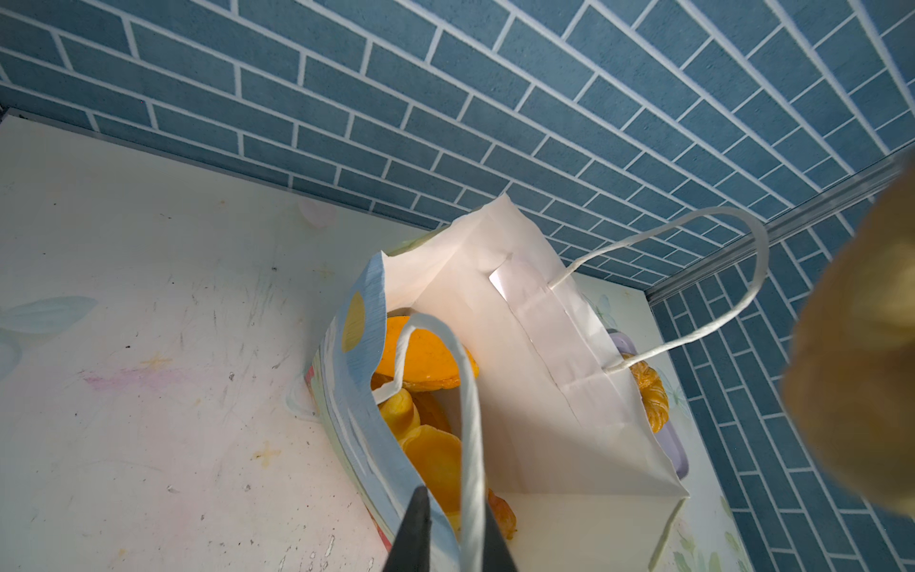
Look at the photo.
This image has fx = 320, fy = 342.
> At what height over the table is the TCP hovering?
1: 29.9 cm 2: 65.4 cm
1
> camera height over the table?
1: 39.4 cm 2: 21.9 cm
1
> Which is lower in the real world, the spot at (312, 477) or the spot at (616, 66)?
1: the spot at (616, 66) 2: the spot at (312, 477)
2
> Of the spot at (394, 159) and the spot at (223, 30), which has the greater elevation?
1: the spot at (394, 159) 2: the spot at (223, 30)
2
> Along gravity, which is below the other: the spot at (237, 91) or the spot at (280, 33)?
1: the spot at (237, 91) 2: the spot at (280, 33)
1
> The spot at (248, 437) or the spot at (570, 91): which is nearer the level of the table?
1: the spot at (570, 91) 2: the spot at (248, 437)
2
